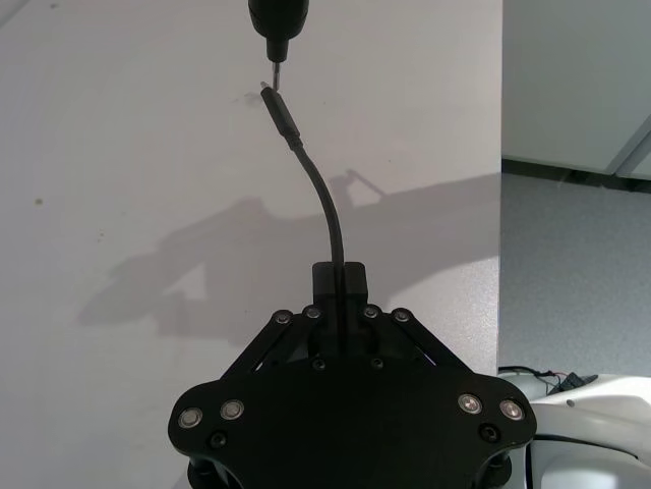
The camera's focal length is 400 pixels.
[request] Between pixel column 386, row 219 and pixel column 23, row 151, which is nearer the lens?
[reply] Pixel column 386, row 219
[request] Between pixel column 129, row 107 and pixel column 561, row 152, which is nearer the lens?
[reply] Pixel column 129, row 107
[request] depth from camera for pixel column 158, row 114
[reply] 0.34 meters
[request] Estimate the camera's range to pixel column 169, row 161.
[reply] 0.32 meters
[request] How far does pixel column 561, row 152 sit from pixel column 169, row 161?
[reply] 1.15 meters
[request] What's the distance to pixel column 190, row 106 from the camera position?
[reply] 0.35 meters
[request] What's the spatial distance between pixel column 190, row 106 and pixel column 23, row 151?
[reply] 0.14 meters
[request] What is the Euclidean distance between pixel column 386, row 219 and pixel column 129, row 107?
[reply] 0.25 meters
